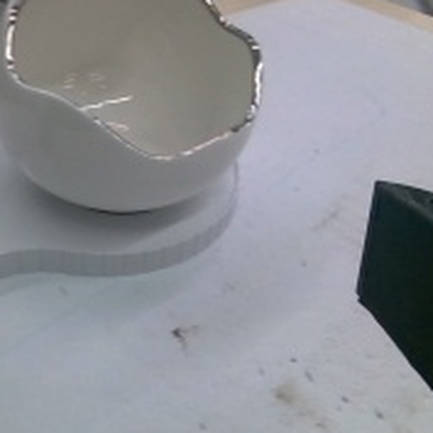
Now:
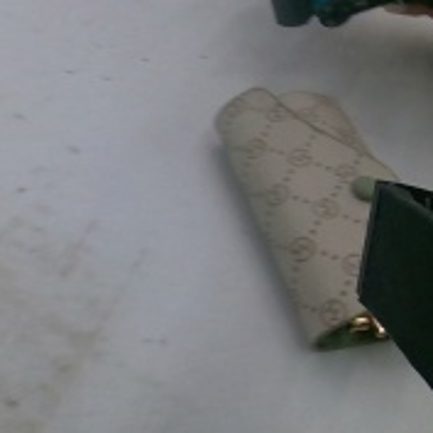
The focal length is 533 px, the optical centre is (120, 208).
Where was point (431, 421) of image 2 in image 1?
out of view
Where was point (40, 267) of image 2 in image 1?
out of view
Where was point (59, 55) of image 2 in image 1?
out of view
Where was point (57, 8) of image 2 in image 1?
out of view
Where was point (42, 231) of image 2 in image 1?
out of view
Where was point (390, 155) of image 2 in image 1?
out of view
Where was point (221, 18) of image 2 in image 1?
out of view
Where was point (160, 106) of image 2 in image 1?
out of view
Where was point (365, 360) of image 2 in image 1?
out of view
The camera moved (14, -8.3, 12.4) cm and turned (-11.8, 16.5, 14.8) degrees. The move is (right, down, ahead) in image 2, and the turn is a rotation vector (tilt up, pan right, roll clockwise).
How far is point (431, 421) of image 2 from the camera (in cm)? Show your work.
Same point in image 1: out of view, so can't triangulate
Depth by eye ≈ 17.3 cm
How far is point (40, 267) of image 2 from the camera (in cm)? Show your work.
Same point in image 1: out of view, so can't triangulate
Depth by eye ≈ 19.4 cm
